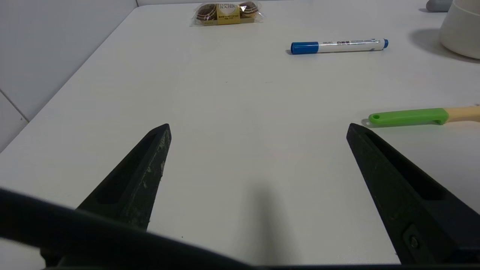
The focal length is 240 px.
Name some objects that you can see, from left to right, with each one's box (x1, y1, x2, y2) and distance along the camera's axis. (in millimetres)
packaged cookie: [191, 1, 264, 26], 447 mm
blue marker pen: [291, 39, 388, 54], 353 mm
green handled utensil: [369, 106, 480, 126], 237 mm

